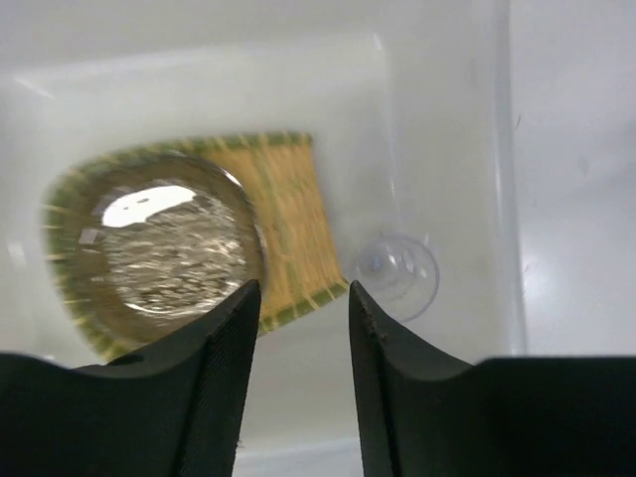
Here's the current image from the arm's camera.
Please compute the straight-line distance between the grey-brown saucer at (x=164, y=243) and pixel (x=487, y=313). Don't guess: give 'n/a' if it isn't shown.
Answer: 11.7 inches.
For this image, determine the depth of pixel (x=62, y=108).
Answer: 12.1 inches.
